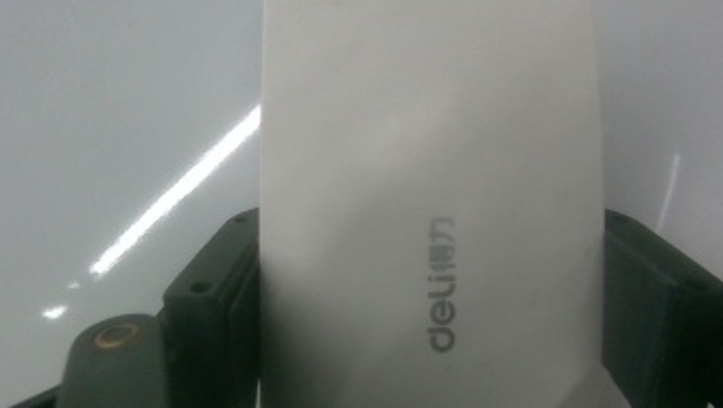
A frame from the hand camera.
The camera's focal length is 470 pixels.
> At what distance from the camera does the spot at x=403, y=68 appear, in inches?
~3.1 inches
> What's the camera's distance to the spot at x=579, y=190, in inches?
~3.1 inches
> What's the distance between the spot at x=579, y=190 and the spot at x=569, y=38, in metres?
~0.026 metres
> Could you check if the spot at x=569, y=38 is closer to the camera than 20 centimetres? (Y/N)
Y
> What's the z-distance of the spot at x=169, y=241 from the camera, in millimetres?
~140 millimetres
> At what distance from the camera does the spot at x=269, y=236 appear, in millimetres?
~80 millimetres
